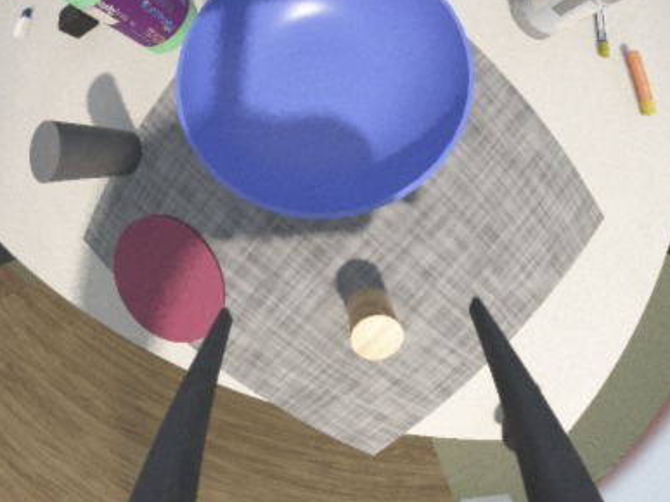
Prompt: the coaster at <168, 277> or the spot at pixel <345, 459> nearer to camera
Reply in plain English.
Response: The closer one is the coaster at <168, 277>.

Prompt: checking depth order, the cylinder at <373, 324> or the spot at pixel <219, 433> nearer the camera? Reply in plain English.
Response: The cylinder at <373, 324>.

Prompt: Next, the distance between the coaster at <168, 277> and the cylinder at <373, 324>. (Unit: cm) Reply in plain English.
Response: approx 14.7 centimetres

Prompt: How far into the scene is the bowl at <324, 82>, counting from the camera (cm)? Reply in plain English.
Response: It's about 16.5 centimetres away.

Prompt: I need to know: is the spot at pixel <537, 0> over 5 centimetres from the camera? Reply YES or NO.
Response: YES.

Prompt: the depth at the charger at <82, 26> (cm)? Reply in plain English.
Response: Maybe 13.6 centimetres.

